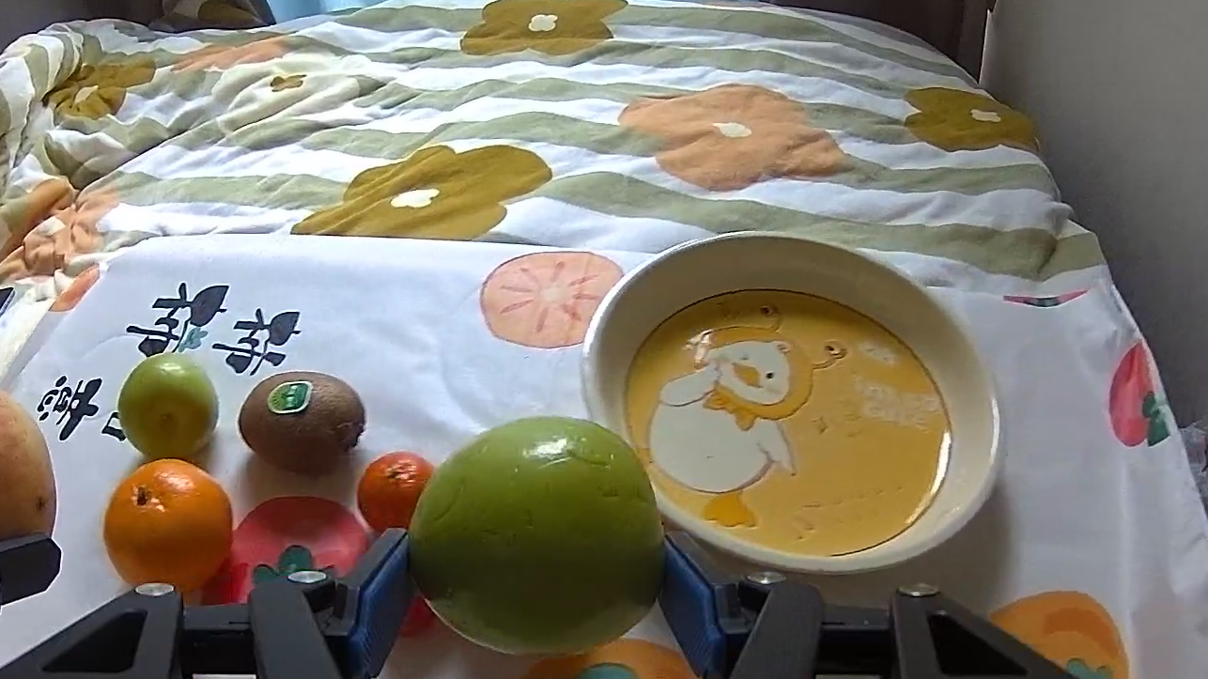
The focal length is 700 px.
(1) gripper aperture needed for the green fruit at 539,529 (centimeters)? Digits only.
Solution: 4.8
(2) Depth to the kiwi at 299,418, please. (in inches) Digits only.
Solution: 11.7
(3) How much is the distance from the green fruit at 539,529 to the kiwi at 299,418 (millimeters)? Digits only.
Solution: 206
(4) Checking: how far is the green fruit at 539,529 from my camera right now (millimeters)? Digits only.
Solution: 120
